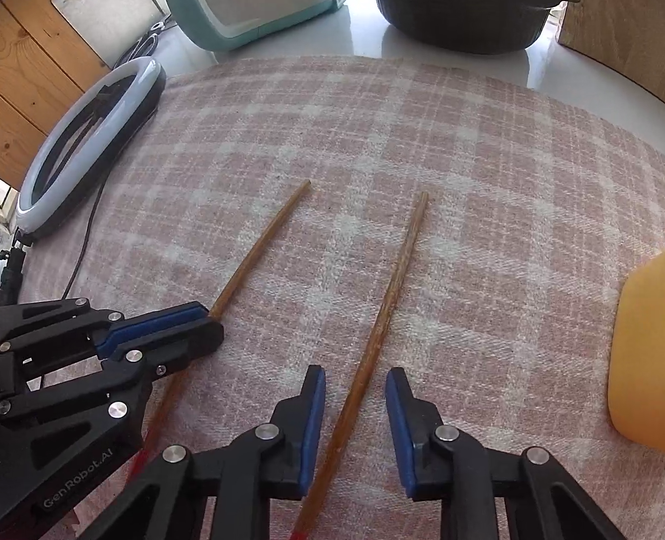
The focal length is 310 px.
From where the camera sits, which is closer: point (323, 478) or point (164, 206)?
point (323, 478)

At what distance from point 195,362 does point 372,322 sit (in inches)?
3.66

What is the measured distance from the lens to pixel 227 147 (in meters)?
0.186

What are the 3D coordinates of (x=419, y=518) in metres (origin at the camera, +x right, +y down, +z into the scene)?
(0.037, 0.109, 0.098)

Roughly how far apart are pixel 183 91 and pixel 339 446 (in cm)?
30.9

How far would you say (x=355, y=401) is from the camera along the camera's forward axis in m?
0.120

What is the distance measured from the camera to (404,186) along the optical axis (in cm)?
15.0

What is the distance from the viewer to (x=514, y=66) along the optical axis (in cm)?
17.4

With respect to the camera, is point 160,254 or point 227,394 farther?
point 160,254

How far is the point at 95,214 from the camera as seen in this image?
203 millimetres

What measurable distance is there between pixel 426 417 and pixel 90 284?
237 mm

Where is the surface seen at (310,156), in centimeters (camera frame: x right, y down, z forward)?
(-1.3, -6.5, 16.8)

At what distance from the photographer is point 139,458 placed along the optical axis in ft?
0.427

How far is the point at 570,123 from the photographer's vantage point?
14.6cm

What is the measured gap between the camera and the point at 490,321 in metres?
0.121

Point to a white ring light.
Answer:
(94, 141)

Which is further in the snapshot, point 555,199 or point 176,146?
point 176,146

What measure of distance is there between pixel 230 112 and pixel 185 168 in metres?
0.055
